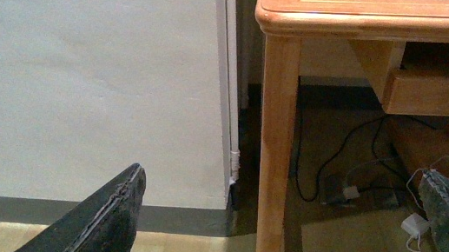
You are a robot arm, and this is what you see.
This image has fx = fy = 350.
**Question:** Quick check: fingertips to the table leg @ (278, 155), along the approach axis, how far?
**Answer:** 28.3 cm from the fingertips.

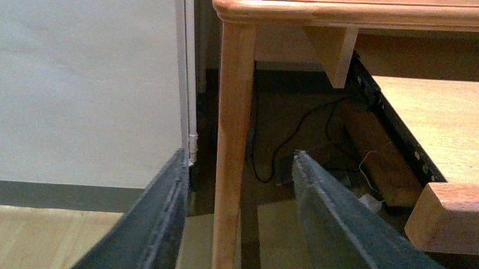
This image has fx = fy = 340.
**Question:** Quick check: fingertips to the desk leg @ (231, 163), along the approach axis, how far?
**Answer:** 28.7 cm from the fingertips.

